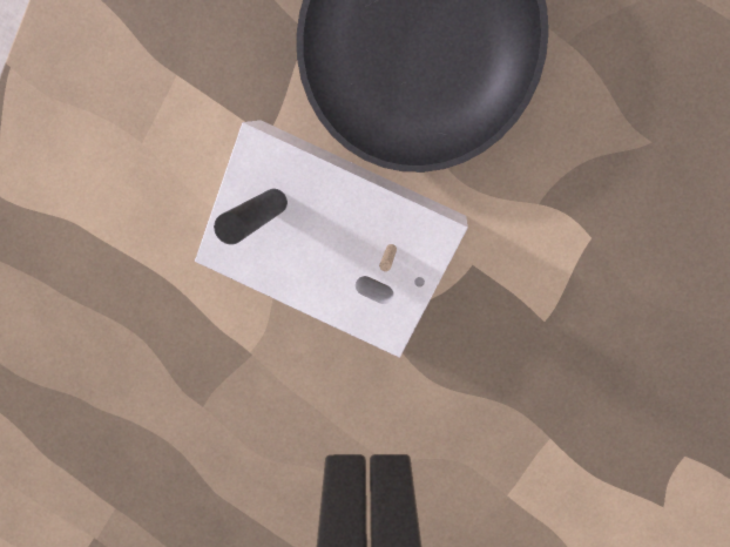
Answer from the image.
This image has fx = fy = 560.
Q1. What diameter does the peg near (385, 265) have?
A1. Approx. 0.5 cm

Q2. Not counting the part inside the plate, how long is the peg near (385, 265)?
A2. Approx. 2.7 cm

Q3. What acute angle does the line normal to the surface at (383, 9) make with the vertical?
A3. Approx. 0°

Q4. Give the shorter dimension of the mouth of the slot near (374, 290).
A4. Approx. 1.0 cm

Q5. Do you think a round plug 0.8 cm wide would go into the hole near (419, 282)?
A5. No

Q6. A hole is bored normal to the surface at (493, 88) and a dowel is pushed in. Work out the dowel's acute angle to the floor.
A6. Approx. 54°

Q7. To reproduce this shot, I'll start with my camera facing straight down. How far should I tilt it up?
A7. Approx. 19°

